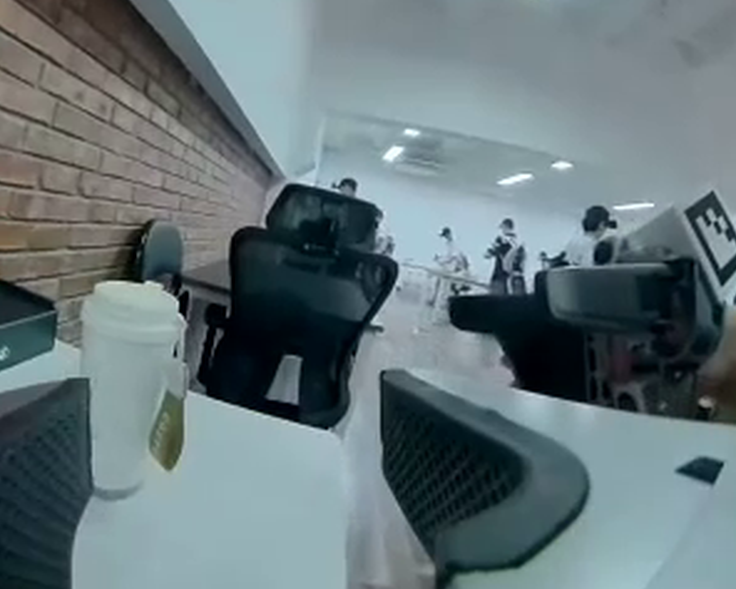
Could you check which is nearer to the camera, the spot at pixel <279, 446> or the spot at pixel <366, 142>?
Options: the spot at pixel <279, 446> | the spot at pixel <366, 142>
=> the spot at pixel <279, 446>
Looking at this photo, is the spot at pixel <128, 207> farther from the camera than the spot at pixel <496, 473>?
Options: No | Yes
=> Yes
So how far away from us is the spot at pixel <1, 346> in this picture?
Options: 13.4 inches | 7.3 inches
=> 13.4 inches
